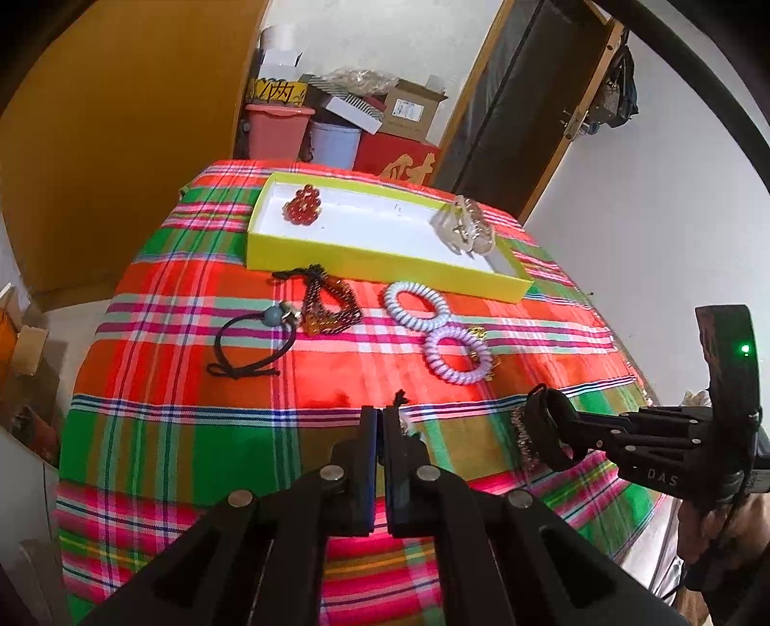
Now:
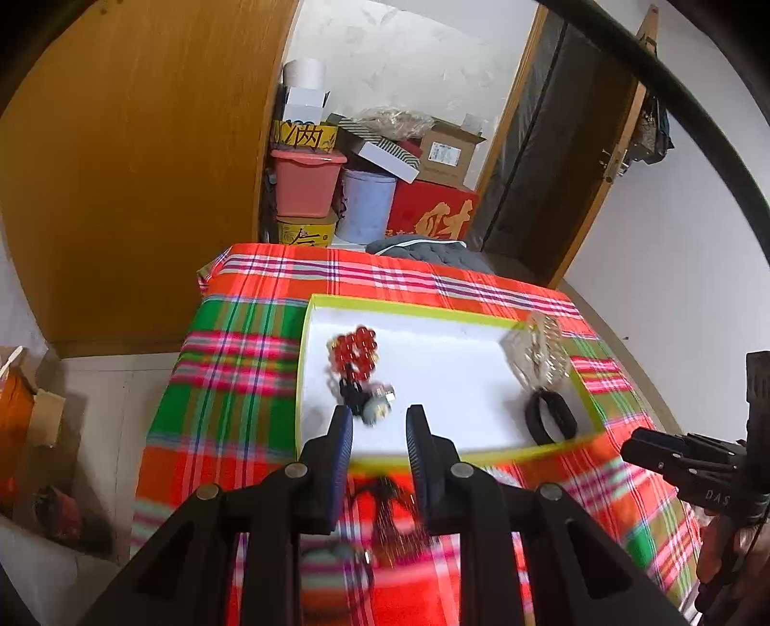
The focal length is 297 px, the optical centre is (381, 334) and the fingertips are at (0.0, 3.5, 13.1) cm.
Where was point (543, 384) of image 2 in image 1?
[471, 249]
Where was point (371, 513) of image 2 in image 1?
[302, 292]
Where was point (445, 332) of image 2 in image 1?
[382, 208]
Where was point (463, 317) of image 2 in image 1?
[396, 194]
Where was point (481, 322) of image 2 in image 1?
[413, 201]
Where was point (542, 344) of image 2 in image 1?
[467, 220]
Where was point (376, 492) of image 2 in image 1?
[307, 273]
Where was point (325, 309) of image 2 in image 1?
[283, 184]
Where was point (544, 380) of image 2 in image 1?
[471, 245]
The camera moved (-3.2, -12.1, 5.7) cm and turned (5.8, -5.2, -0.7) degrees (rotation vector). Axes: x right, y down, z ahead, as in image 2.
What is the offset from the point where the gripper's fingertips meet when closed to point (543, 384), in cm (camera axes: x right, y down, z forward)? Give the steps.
Match in image 1: (471, 249)
Lens distortion: too large to triangulate
Depth: about 26.5 cm
Right of the camera: about 16.4 cm
Down from the camera: about 5.0 cm
From the fingertips = (right, down, depth) - fingertips = (16.4, 5.0, 26.5) - (0.0, 3.5, 13.1) = (16.4, 1.5, 13.4) cm
Between the fingers? no
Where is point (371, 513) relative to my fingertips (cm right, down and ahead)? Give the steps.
Match in image 1: (302, 292)
Lens distortion: too large to triangulate
Depth: about 16.4 cm
Right of the camera: about -0.6 cm
Down from the camera: about 11.4 cm
From the fingertips = (right, down, depth) - fingertips = (-0.6, 11.4, 16.4) - (0.0, 3.5, 13.1) = (-0.6, 7.9, 3.3) cm
Between the fingers? no
